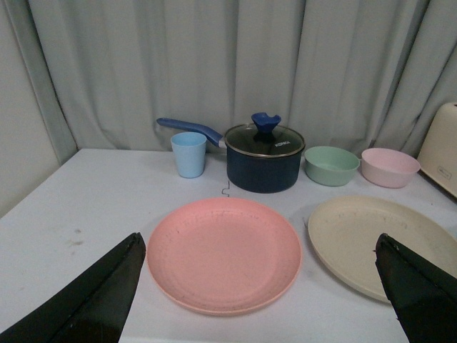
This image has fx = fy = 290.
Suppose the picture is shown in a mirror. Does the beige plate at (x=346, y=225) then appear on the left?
yes
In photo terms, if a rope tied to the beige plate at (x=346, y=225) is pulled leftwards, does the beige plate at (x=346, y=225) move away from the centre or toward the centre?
toward the centre
